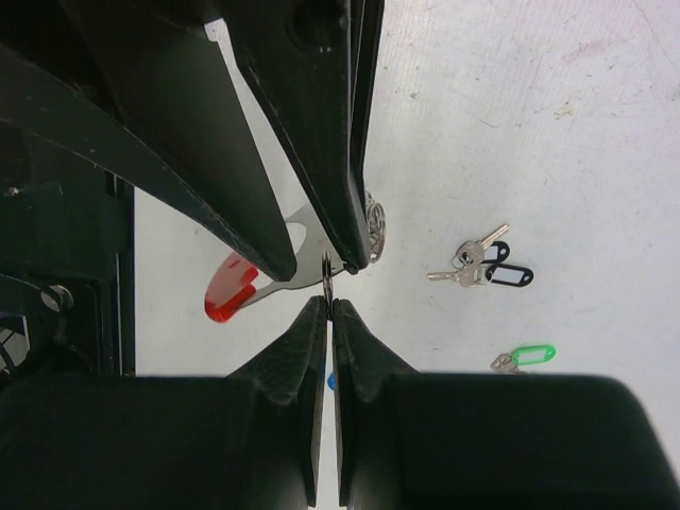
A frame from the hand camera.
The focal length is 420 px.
Q1. How far do the arm's fingertips sit from the silver key located at (471, 254)? Roughly is fine.
A1. The fingertips are 280 mm from the silver key located at (471, 254).

